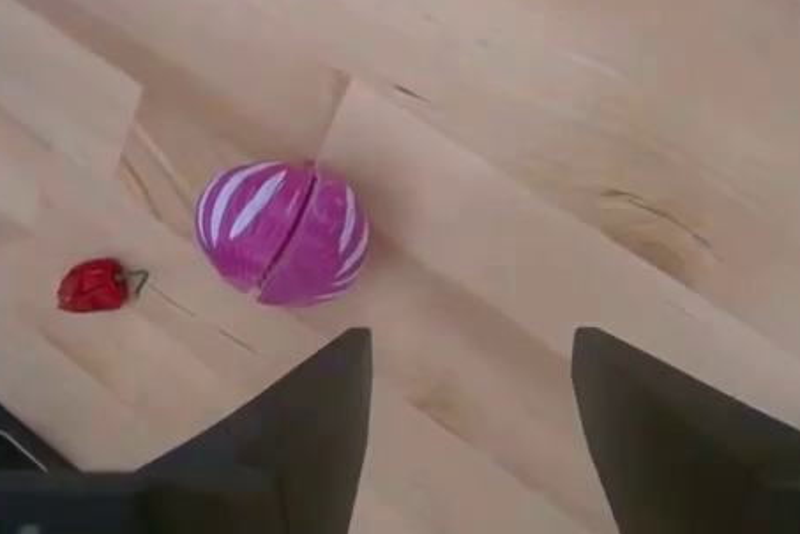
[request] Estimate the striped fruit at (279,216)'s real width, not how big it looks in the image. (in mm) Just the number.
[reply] 52
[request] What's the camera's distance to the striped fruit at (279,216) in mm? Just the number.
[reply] 169
